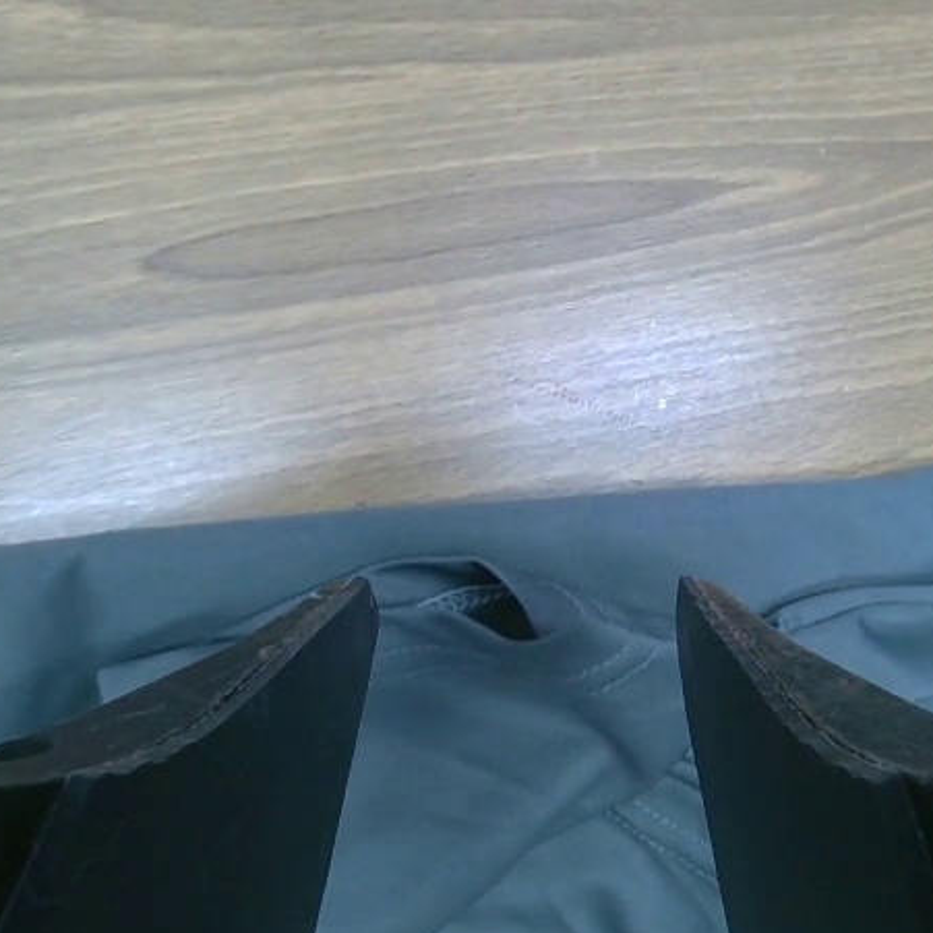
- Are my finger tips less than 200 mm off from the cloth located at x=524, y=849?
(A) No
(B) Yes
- (B)
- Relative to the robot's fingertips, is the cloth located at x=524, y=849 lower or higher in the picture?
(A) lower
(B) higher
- (A)
